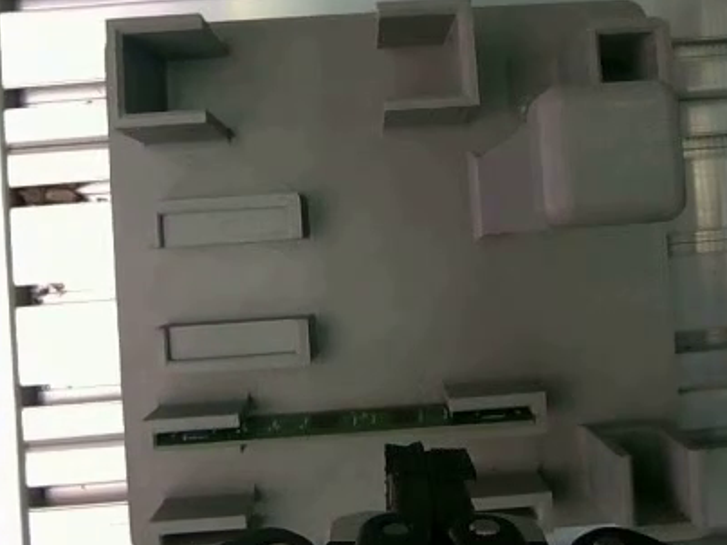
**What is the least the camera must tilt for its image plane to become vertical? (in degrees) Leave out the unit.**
87

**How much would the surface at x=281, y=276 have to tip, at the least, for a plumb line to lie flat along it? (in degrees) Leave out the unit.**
90

